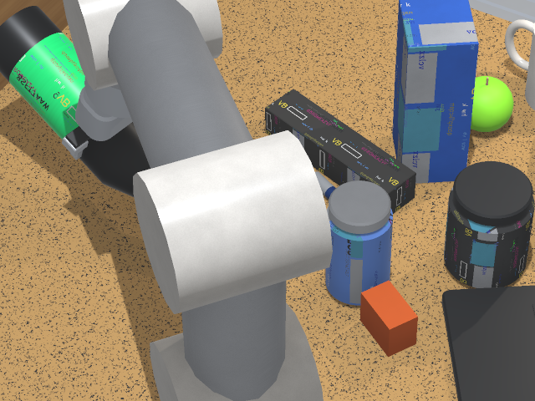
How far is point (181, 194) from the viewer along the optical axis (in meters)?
1.11

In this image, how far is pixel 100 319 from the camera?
1565 mm

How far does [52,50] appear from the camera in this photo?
1.61m

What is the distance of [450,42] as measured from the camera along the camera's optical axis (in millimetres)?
1544

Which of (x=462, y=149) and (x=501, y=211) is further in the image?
(x=462, y=149)

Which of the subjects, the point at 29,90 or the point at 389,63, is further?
the point at 389,63

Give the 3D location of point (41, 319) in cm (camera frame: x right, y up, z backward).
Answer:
(-22.5, -11.8, -156.7)

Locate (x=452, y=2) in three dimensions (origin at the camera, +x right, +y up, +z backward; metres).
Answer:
(0.186, 0.200, -1.586)

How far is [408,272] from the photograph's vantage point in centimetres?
159.8

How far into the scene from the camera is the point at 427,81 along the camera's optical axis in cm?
157.5

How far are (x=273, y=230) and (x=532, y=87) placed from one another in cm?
70.3

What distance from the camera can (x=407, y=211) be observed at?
5.430ft

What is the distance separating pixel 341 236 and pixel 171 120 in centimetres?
33.6

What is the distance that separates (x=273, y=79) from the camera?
1800 mm

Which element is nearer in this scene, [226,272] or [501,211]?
[226,272]

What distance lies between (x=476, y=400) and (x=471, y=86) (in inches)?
12.65

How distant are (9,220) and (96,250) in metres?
0.10

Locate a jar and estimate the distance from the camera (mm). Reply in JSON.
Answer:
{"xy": [489, 225], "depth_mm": 1509}
